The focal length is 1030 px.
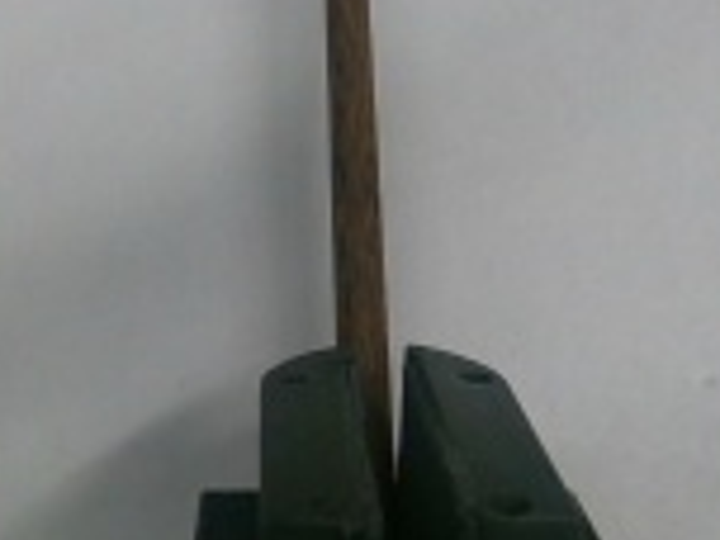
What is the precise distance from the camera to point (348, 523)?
0.075 meters

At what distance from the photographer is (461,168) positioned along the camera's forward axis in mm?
142

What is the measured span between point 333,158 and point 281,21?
0.024 m

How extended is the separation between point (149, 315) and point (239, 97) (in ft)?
0.112

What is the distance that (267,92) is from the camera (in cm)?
14.4

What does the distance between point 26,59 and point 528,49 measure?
0.231 ft

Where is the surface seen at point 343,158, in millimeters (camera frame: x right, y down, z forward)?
(-3, -15, 139)

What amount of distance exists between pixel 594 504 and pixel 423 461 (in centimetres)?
4.5

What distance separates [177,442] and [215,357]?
12 mm

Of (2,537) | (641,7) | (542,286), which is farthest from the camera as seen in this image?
(641,7)

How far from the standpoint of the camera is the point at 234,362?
5.00 inches

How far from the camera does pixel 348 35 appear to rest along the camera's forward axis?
0.148 metres

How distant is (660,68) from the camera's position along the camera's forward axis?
15.3cm

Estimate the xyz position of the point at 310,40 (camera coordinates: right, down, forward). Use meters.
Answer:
(-0.007, -0.032, 0.148)

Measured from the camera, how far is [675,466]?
5.01 inches

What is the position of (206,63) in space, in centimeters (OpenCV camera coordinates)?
(-2.2, -2.8, 14.5)

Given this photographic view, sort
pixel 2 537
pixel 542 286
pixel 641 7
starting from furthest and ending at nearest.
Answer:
pixel 641 7 > pixel 542 286 > pixel 2 537

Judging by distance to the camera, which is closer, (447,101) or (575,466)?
(575,466)

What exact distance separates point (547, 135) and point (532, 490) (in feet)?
0.254

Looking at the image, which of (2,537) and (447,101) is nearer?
(2,537)

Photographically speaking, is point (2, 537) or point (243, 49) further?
point (243, 49)

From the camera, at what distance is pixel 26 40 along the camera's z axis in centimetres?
14.3

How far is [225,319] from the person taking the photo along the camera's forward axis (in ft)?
0.424
